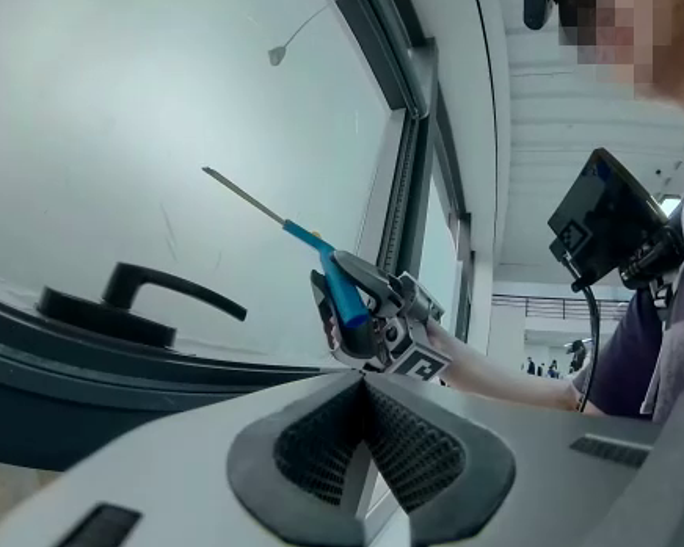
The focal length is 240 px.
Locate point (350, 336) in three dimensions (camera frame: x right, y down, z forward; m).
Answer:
(0.009, 0.071, 0.264)

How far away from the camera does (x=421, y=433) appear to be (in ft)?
0.226

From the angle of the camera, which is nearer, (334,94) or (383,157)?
(334,94)

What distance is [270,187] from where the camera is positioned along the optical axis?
0.327 meters

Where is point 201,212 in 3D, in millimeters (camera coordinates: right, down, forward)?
(-161, -68, 247)

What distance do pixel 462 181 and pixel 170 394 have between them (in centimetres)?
216.3

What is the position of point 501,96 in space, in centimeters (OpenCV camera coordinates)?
(96.5, -109.0, 104.1)

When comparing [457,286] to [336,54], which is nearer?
[336,54]

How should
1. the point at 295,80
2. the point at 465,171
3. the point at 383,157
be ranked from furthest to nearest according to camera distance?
the point at 465,171 > the point at 383,157 > the point at 295,80

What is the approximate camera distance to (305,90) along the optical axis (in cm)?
35.8

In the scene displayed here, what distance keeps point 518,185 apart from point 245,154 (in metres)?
2.519

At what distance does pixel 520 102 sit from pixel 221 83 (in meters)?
1.914

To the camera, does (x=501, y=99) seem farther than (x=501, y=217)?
No

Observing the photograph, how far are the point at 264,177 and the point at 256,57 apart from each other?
0.633ft

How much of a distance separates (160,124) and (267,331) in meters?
0.290

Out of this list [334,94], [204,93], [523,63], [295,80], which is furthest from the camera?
[523,63]

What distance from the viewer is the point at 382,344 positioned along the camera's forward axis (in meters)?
0.264

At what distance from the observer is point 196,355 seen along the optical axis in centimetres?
23.7

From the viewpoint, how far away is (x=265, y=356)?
32.7 cm

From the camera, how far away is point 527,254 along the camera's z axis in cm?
293.6

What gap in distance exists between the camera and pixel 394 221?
52.0cm

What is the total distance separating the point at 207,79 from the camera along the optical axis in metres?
0.220

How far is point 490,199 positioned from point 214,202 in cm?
231.2
